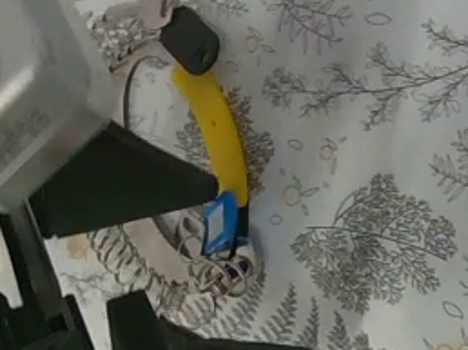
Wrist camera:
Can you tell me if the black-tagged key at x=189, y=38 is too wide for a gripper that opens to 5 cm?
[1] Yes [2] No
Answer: [2] No
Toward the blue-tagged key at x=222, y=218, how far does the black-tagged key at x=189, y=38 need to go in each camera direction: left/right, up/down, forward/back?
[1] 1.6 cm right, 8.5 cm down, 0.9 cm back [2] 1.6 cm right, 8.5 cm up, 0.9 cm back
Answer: [1] 1.6 cm right, 8.5 cm down, 0.9 cm back
